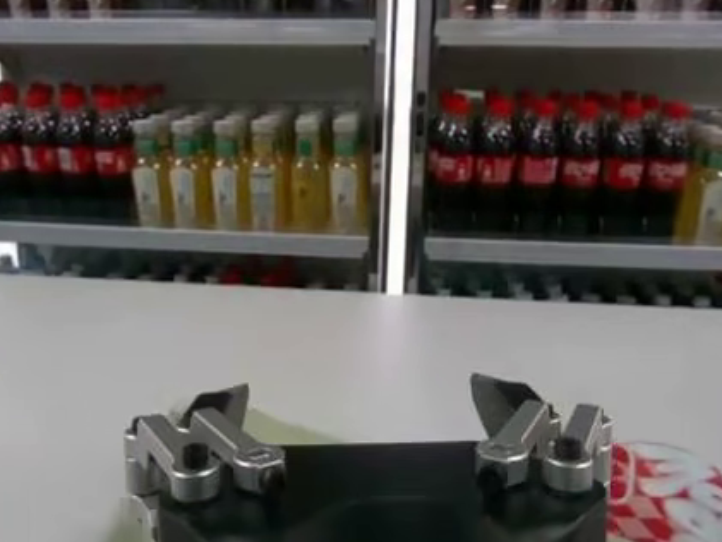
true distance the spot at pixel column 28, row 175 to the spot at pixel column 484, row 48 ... 953 millimeters.
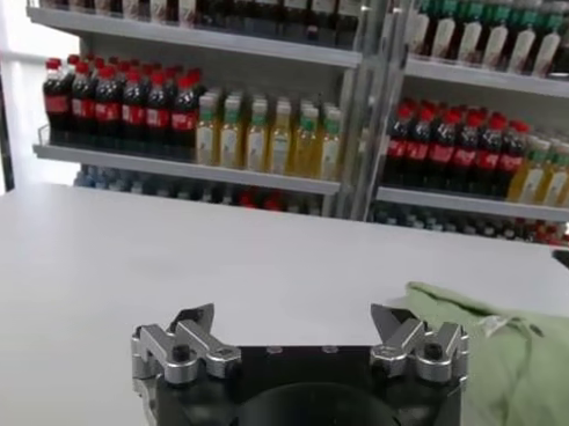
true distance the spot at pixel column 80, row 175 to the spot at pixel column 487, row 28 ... 1348 millimeters.
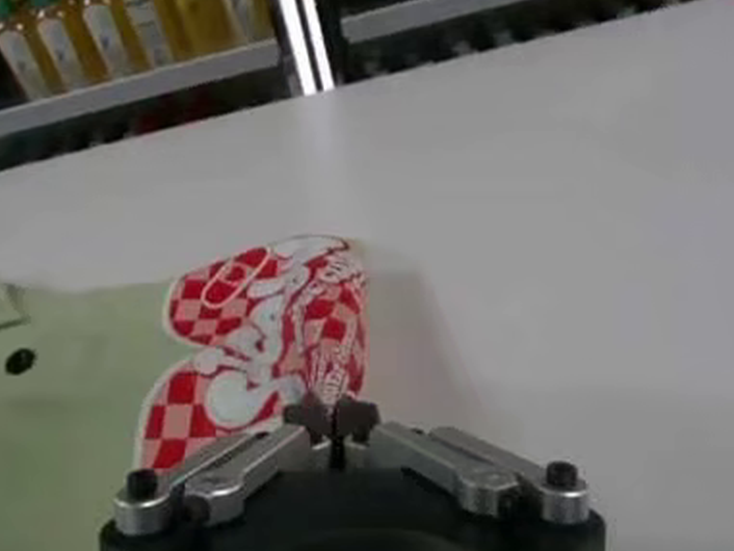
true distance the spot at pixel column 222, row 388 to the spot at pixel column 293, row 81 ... 717 millimeters.
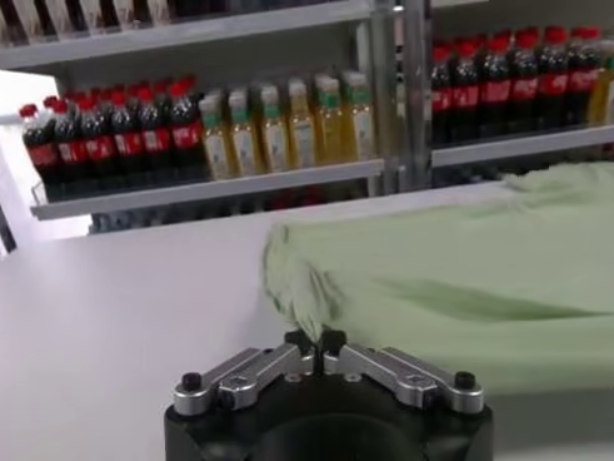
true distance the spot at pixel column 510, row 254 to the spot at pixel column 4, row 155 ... 1867 millimeters.
